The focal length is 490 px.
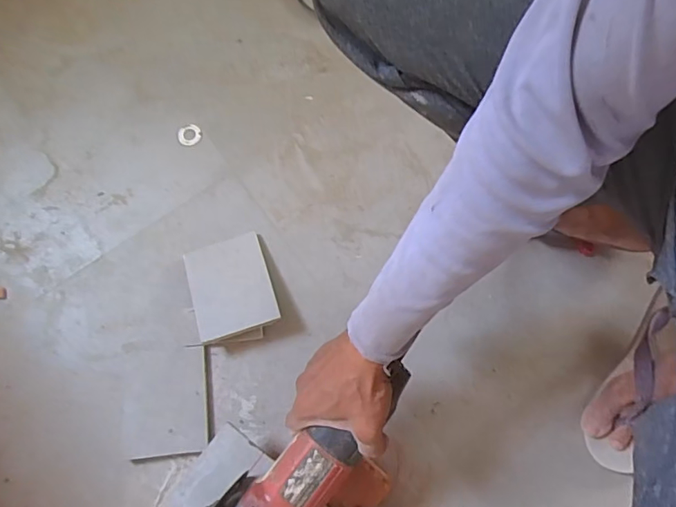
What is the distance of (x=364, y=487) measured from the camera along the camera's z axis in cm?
50.3

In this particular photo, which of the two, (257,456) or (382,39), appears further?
(257,456)

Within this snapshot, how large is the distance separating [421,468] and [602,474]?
20.4 cm

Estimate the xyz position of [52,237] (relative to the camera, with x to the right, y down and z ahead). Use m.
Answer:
(-0.354, -0.019, 0.605)

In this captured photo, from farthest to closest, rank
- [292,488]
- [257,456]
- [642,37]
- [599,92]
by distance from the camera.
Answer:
[257,456], [292,488], [599,92], [642,37]

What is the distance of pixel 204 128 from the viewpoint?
0.64m

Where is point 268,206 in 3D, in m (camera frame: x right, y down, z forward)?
(-0.089, -0.060, 0.625)

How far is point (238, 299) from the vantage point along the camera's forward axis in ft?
1.88

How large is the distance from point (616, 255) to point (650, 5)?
478mm

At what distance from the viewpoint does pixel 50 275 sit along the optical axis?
594 millimetres

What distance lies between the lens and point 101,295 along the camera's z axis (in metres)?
0.59

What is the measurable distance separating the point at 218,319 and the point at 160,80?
0.34 m

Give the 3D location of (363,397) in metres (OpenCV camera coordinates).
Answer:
(0.021, 0.119, 0.405)

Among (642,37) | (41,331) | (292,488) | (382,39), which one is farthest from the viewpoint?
(41,331)

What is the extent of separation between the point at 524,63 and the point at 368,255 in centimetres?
34.5

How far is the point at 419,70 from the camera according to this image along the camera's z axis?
1.223 ft

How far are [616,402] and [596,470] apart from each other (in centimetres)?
8.1

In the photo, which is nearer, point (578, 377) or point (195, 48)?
point (578, 377)

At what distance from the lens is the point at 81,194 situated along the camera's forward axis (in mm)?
619

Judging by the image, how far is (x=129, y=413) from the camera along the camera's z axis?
21.48 inches

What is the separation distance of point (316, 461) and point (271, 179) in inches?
13.90

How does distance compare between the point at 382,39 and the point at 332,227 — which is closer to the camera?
the point at 382,39

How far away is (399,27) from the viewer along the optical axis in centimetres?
34.8
